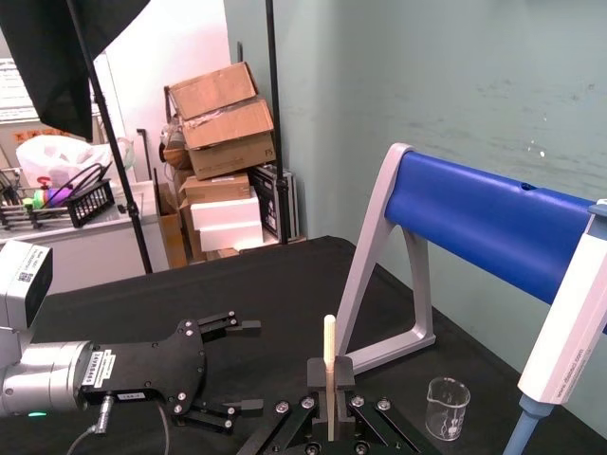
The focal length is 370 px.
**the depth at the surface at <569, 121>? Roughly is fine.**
Approximately 24 in

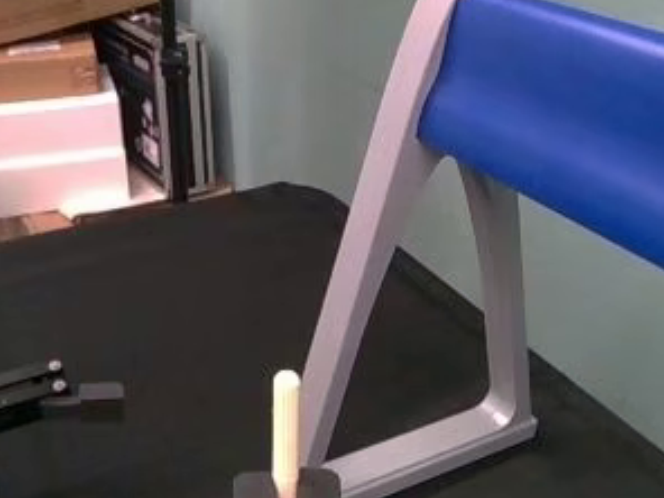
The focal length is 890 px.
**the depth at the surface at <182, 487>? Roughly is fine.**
Approximately 19 in

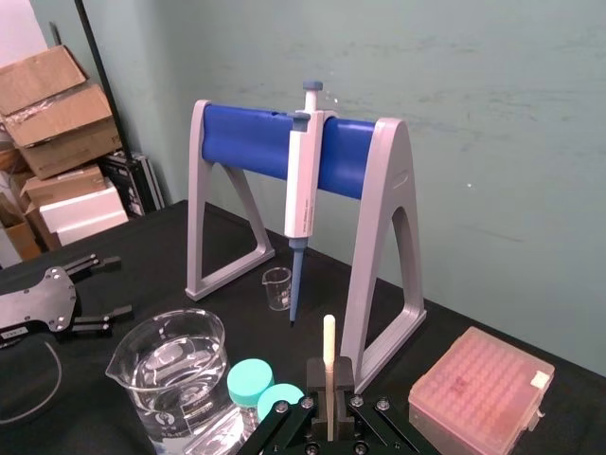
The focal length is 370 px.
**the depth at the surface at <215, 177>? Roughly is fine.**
Approximately 55 in

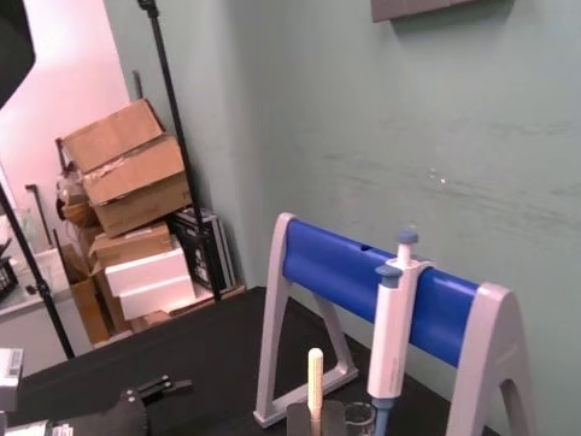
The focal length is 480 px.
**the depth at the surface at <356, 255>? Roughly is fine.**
Approximately 18 in

